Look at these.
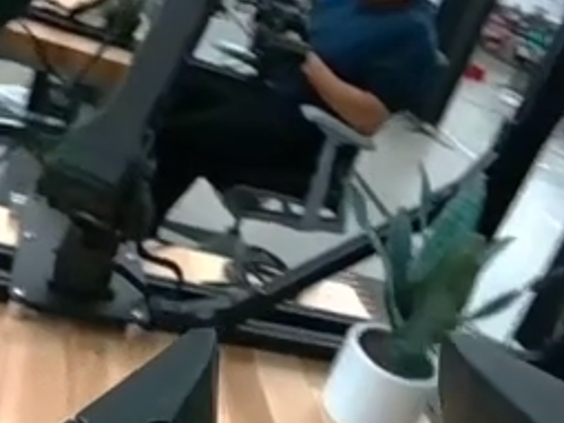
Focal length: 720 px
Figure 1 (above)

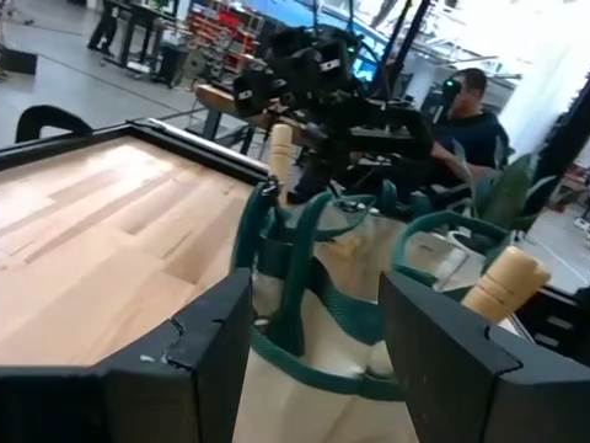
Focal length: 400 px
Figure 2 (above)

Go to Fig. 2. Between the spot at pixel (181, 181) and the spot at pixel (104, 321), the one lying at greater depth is the spot at pixel (181, 181).
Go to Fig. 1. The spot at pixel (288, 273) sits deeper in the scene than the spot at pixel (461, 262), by one hundred forty-seven millimetres.
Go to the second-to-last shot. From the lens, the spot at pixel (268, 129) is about one thousand eight hundred seventy-three millimetres away.
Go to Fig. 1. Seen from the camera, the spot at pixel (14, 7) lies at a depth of three hundred ninety-five millimetres.
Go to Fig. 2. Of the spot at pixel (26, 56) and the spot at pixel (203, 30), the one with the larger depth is the spot at pixel (203, 30).
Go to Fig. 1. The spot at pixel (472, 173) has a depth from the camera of seven hundred five millimetres.
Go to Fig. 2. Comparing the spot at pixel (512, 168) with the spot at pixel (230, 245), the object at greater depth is the spot at pixel (512, 168).
